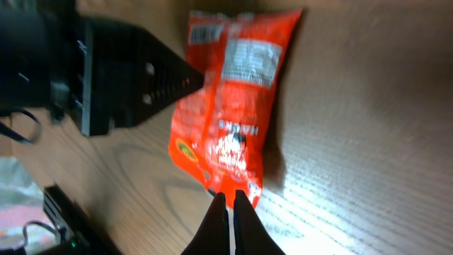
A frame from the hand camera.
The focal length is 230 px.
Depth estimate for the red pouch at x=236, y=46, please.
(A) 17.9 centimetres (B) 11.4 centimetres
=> A
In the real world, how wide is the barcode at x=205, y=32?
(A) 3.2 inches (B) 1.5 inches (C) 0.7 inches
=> C
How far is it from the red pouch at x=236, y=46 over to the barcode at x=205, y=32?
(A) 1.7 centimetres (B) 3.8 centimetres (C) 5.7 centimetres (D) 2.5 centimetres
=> B
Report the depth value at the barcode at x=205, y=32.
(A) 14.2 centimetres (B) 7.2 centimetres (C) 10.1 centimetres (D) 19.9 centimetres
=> D
